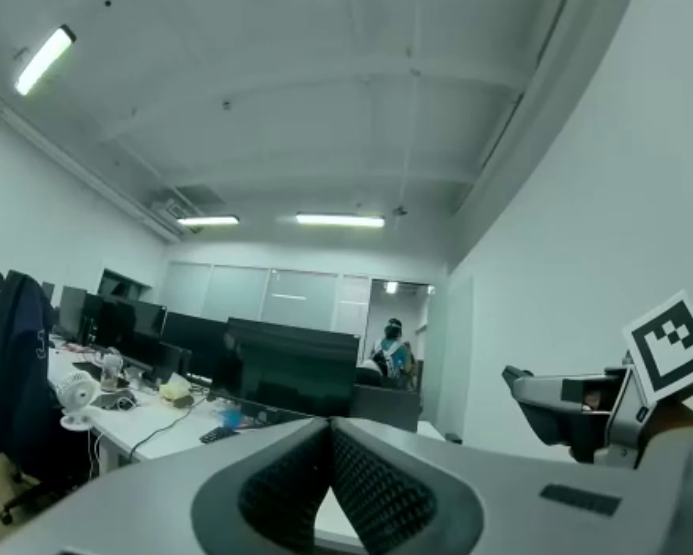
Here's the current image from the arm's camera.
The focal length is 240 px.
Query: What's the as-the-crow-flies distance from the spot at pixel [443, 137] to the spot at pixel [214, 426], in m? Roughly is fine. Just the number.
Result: 4.0
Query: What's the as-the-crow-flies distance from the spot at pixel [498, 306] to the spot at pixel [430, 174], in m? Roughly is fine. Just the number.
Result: 2.3
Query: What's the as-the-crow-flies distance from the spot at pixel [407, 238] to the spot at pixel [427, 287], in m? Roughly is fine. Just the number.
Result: 1.0
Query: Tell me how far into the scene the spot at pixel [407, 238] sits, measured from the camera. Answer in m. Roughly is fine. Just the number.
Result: 4.6
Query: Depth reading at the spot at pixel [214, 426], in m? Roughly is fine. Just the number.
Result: 0.9
